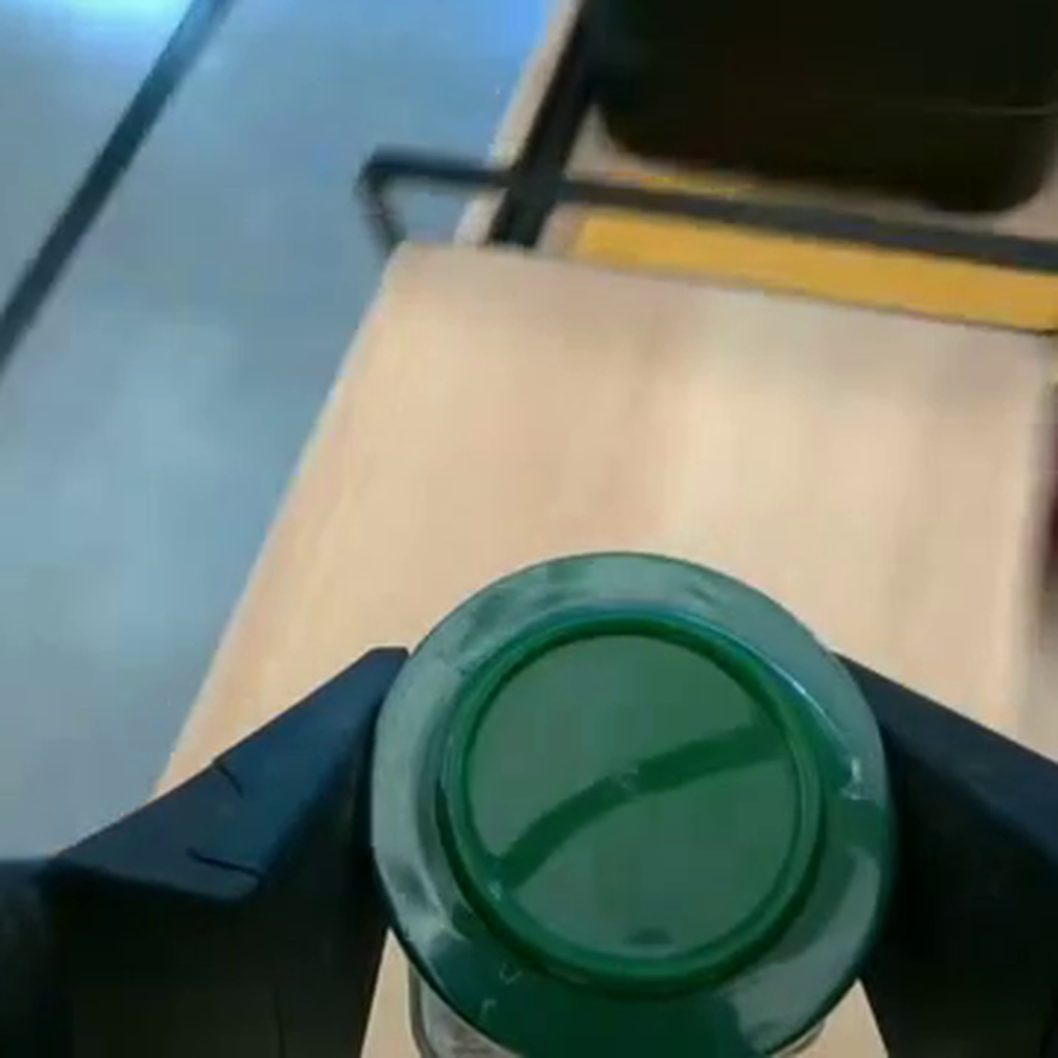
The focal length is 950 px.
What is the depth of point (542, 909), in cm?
7.5
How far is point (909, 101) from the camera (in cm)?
42.1
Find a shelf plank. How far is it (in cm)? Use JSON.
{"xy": [739, 442], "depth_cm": 26.2}
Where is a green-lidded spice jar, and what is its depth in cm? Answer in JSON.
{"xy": [633, 780], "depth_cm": 7.8}
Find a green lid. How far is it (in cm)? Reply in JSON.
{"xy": [439, 880], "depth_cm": 7.6}
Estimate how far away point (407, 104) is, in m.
1.711
